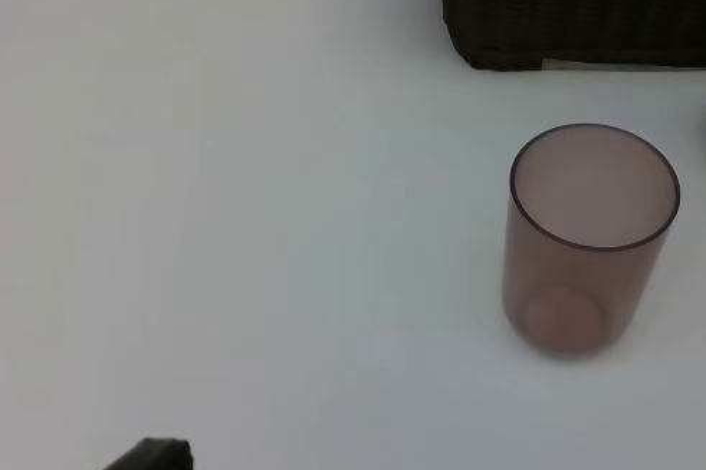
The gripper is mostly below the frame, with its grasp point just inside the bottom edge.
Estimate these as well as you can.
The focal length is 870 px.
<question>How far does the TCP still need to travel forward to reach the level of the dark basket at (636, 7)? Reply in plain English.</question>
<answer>Measured along the approach axis, the fingertips are short of the dark basket by 39.0 centimetres.</answer>
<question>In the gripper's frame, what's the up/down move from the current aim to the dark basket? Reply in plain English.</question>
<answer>The up/down offset of the dark basket from the tool axis, in the gripper frame, is 0.9 centimetres up.</answer>
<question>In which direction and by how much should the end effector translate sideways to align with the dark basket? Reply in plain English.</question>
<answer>To line the gripper up with the dark basket, it needs to move 9.8 centimetres to the right.</answer>
